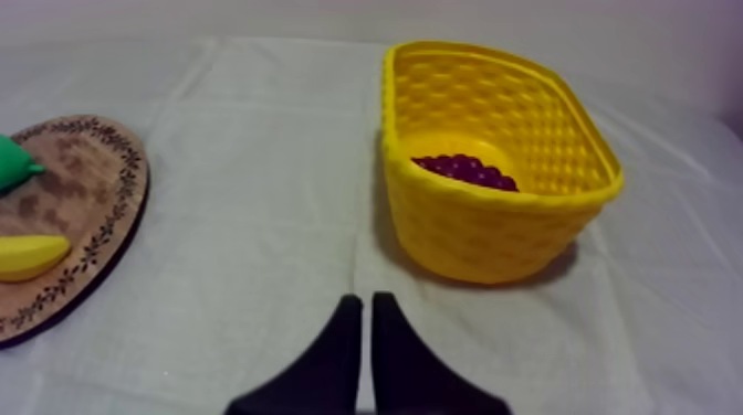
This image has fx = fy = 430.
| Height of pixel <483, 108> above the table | 0.037 m |
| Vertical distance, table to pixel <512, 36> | 0.037 m |
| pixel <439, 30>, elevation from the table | 0.027 m |
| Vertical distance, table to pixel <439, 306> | 0.000 m |
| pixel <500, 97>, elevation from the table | 0.055 m |
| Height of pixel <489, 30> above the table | 0.039 m |
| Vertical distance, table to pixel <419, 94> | 0.049 m |
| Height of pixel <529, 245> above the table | 0.062 m |
